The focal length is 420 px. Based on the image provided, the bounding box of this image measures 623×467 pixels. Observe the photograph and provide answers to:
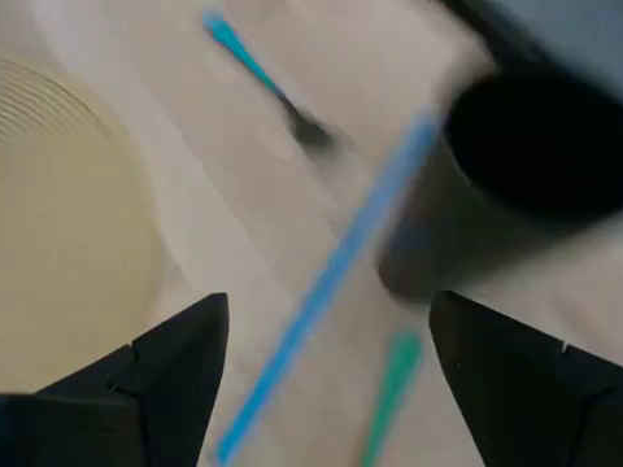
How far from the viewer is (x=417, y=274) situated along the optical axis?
0.211m

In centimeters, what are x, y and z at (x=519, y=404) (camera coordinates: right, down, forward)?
(3.6, 2.9, 7.4)

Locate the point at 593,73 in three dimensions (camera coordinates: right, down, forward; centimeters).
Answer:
(21.1, -12.0, 32.5)

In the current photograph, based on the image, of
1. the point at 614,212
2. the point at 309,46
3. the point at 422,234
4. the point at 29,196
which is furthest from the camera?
the point at 309,46

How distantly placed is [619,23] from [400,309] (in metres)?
0.336

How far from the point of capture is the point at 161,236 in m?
0.253

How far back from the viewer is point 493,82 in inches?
6.59

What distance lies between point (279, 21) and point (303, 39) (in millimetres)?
27

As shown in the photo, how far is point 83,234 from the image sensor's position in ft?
0.813

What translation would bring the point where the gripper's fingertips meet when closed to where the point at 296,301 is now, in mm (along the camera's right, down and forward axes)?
(-13, 20, 134)

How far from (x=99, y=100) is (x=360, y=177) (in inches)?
7.61

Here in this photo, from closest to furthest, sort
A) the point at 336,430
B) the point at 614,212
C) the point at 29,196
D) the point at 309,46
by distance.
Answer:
the point at 614,212 → the point at 336,430 → the point at 29,196 → the point at 309,46

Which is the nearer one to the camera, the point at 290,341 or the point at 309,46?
the point at 290,341

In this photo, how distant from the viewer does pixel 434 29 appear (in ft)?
1.139

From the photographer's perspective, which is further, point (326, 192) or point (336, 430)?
point (326, 192)

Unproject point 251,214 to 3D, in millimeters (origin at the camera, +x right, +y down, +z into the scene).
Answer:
(-38, -12, 265)

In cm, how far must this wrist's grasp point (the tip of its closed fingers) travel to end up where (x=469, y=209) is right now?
6.4

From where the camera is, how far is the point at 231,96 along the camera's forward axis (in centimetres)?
30.3

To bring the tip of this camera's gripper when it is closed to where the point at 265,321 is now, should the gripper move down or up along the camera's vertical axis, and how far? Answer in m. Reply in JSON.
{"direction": "down", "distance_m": 0.031}

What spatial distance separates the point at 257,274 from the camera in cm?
24.9

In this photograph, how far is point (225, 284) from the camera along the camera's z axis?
9.61 inches

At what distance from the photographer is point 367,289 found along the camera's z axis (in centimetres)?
25.1

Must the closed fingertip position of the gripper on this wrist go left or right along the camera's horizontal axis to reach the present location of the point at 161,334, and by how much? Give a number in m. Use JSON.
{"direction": "left", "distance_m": 0.032}

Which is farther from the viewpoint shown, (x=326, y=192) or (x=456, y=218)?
(x=326, y=192)

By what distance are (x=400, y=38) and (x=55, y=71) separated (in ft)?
0.873

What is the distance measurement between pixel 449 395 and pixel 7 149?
1.033 ft

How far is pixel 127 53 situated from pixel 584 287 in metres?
0.353
